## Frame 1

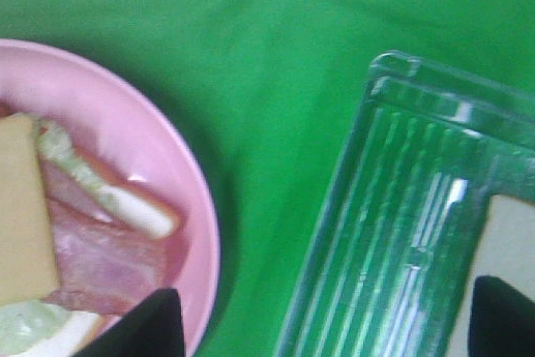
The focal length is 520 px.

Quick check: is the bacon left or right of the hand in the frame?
Left
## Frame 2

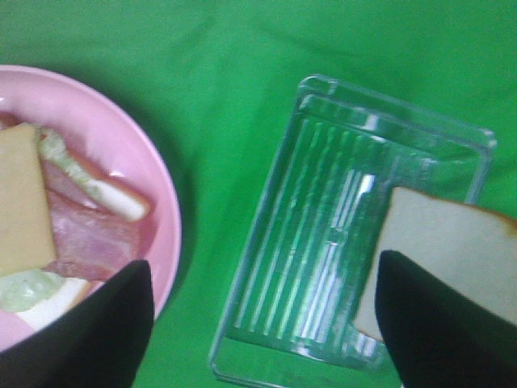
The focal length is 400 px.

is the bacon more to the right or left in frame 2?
Left
